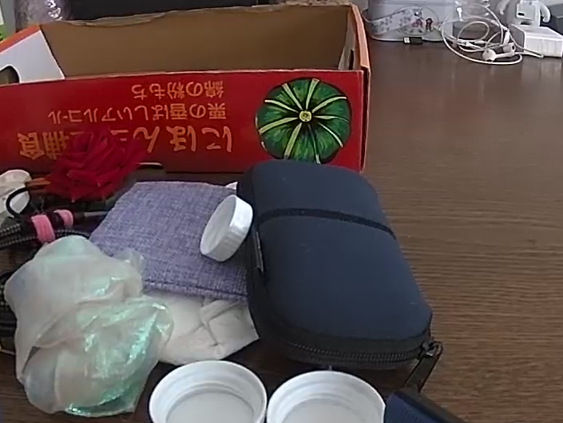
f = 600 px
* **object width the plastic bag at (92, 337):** 5.8 centimetres
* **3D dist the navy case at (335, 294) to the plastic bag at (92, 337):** 8.9 centimetres
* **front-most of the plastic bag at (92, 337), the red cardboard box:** the plastic bag
